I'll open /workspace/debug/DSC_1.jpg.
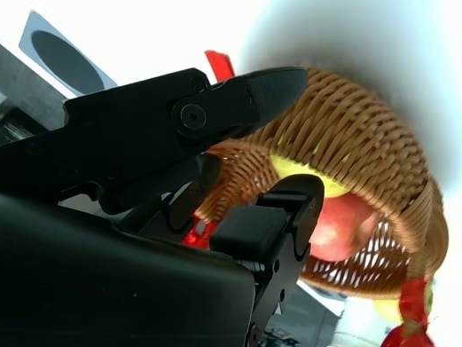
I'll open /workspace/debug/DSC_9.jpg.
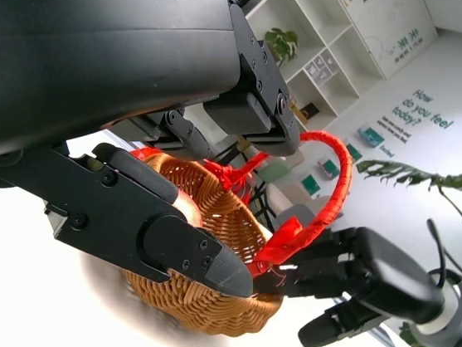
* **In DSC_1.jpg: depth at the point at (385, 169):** 14.2 cm
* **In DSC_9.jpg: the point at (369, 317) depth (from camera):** 27.4 cm
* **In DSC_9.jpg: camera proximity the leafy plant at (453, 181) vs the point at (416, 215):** the leafy plant at (453, 181)
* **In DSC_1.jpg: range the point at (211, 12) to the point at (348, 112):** 11.9 cm
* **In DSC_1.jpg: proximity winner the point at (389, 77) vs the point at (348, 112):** the point at (348, 112)
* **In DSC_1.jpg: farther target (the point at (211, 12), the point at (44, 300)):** the point at (211, 12)
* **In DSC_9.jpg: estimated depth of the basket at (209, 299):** 24.9 cm
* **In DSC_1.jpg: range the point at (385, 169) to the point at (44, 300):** 12.9 cm
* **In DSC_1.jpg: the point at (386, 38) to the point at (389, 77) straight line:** 2.4 cm
